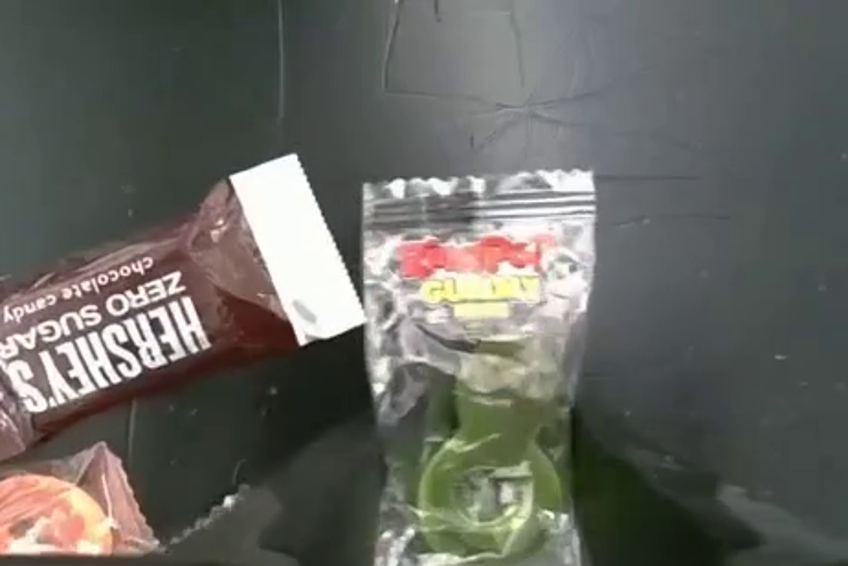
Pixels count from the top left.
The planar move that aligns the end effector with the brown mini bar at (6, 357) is 0.075 m to the left and 0.020 m up.
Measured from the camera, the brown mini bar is 0.093 m away.
